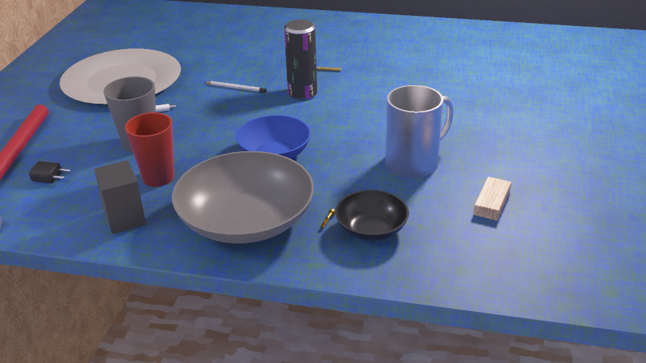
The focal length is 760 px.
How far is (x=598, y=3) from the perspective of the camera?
1544 mm

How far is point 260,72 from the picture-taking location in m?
1.443

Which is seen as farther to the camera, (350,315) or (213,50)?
(350,315)

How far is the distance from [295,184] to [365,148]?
170mm

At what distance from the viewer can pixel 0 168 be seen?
1158 mm

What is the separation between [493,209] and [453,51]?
1.753 feet

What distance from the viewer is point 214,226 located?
1056 millimetres

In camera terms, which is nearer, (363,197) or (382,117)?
(363,197)

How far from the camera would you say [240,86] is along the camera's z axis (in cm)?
138.4

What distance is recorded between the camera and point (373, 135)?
1.250 meters

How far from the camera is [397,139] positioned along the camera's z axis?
1120mm

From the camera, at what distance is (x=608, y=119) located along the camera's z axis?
127.2cm

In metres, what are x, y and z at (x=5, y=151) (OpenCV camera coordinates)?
(-0.497, -0.047, 1.189)

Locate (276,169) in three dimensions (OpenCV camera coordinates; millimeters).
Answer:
(-69, -18, 1123)

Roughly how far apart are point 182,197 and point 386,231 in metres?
0.290

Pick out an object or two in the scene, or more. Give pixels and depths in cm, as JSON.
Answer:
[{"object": "bowl", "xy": [372, 214], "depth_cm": 107.0}, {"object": "cup", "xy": [152, 147], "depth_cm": 109.6}, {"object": "pen", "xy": [237, 86], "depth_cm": 138.5}]

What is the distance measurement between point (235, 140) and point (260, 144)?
4.9 centimetres

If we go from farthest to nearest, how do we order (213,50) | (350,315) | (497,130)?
(350,315), (213,50), (497,130)
